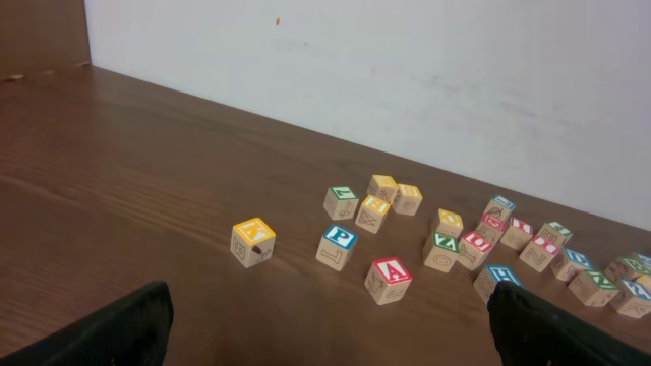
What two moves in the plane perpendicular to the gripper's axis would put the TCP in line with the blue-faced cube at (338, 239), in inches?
0.4 inches to the right / 4.8 inches down
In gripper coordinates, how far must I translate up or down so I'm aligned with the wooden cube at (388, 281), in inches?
5.4 inches down
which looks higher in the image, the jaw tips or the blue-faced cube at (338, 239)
the blue-faced cube at (338, 239)
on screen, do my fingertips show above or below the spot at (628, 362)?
above
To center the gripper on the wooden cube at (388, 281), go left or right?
right
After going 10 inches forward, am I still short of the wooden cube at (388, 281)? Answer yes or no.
no
